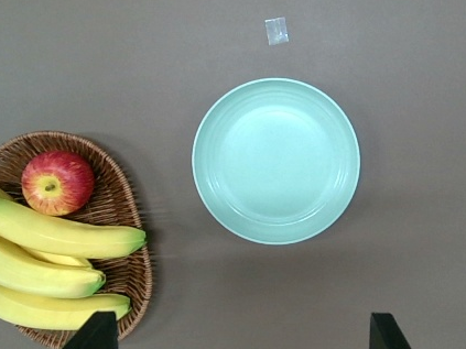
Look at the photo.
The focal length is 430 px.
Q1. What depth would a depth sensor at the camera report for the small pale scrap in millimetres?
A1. 505 millimetres

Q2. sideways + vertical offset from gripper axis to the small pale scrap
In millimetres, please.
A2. right 15 millimetres / up 180 millimetres

